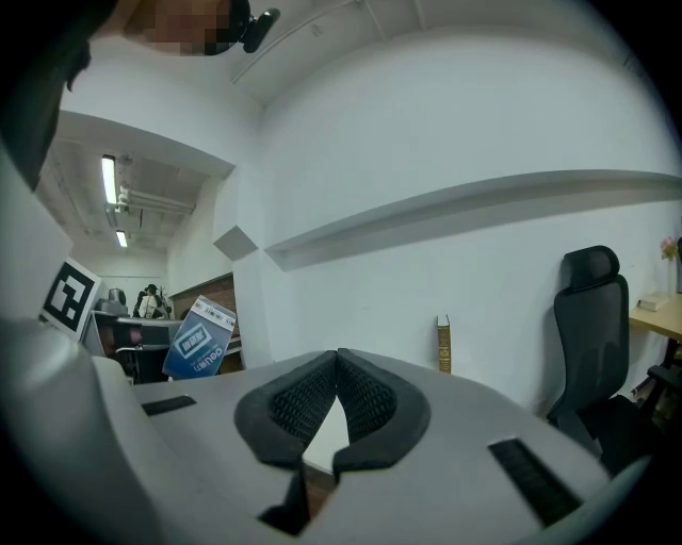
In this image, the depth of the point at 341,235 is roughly 35.6 inches.
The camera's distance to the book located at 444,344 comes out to 19.7 inches.
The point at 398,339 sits 29.0 inches from the camera.
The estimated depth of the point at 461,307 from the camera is 23.9 inches.
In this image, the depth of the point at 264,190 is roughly 39.8 inches.
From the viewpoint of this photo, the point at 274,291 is 39.6 inches away.
